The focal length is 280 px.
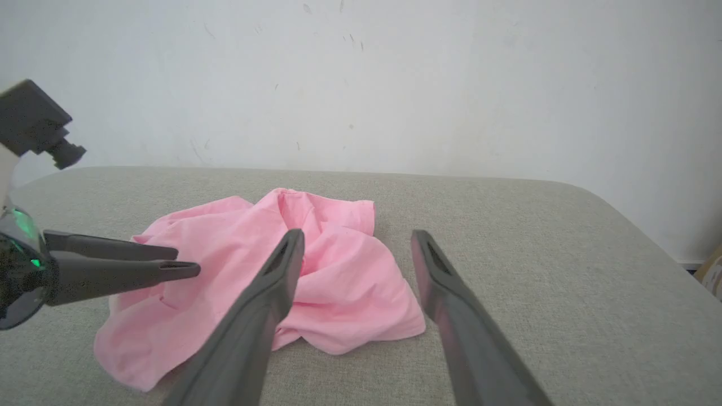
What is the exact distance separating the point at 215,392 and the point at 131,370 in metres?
0.178

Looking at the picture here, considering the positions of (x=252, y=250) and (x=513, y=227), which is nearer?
(x=252, y=250)

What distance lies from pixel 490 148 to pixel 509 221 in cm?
28.8

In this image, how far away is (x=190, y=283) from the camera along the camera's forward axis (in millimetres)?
202

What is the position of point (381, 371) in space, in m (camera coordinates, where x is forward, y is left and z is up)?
(0.201, -0.016, -0.123)

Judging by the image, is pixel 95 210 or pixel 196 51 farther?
pixel 196 51

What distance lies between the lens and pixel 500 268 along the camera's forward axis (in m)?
0.279

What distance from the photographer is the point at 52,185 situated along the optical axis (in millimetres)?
477

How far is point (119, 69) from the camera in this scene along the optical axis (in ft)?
1.921

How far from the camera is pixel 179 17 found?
0.518 m

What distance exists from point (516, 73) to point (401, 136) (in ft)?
0.789

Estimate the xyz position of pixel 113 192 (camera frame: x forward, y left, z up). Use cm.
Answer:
(42.4, 38.3, 1.4)

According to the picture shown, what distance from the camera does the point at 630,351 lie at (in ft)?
0.686

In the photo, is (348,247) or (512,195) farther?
(512,195)

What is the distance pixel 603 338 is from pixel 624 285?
3.47 inches

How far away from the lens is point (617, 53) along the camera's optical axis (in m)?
0.466

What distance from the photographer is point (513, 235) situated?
0.326m

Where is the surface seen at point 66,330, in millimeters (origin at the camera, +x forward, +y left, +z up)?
(225, 250, -111)

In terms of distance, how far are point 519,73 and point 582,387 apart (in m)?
0.504

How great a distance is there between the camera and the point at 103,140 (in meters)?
0.693

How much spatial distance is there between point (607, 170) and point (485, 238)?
481 millimetres

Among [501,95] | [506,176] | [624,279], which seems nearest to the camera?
[624,279]

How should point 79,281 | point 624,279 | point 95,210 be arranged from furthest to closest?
point 95,210 > point 624,279 > point 79,281
